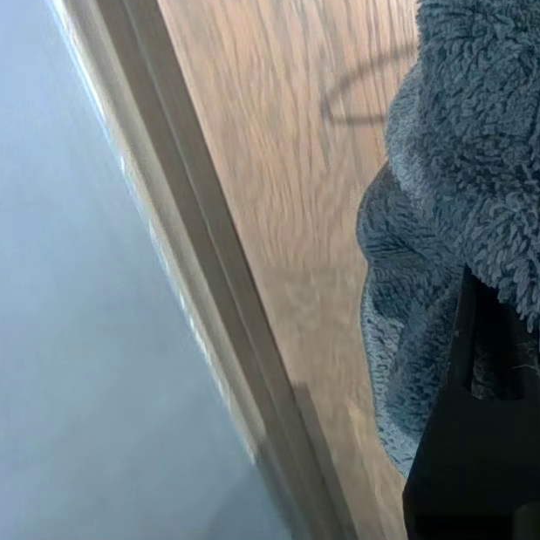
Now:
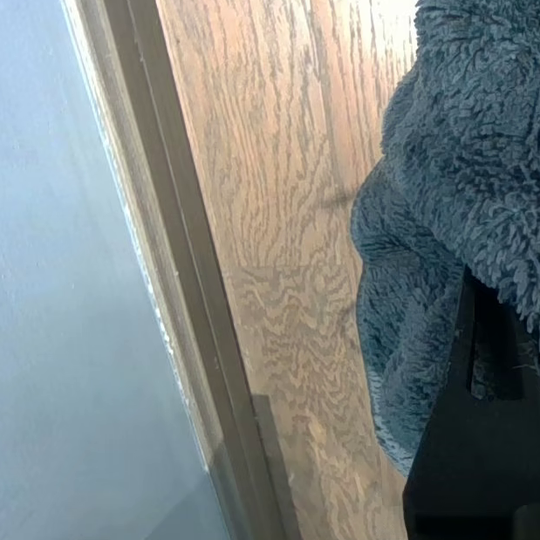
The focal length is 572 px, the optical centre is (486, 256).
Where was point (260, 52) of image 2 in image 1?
[272, 52]
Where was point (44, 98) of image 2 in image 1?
[51, 134]
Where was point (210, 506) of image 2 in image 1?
[259, 491]
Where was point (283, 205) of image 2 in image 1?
[309, 206]
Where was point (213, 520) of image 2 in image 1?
[262, 503]
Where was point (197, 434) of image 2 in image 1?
[241, 430]
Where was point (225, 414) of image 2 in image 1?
[266, 408]
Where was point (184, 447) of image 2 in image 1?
[229, 444]
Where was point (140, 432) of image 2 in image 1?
[186, 440]
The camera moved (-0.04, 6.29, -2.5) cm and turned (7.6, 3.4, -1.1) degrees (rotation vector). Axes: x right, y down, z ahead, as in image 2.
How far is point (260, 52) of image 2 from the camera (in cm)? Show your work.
In image 1: (272, 52)
Lens distortion: small
Without the rotation = (272, 52) rotated by (-7.6, -3.4, 1.1) degrees = (245, 126)
Parallax in y = 126 - 52 = 74 px
Pixels from centre = 126 - 256 = -130 px
Depth = (focal length × move down - pixels from centre × move ahead) / parallax = (572 × 6.29 - (-130) × (-2.5)) / 74 = (3597.88 - 325) / 74 = 3272.88 / 74 = 44.2 cm
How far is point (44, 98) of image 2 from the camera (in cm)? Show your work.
In image 1: (51, 134)
Lens distortion: small
Without the rotation = (51, 134) rotated by (-7.6, -3.4, 1.1) degrees = (7, 199)
Parallax in y = 199 - 98 = 101 px
Pixels from centre = 199 - 256 = -57 px
Depth = (focal length × move down - pixels from centre × move ahead) / parallax = (572 × 6.29 - (-57) × (-2.5)) / 101 = (3597.88 - 142.5) / 101 = 3455.38 / 101 = 34.2 cm
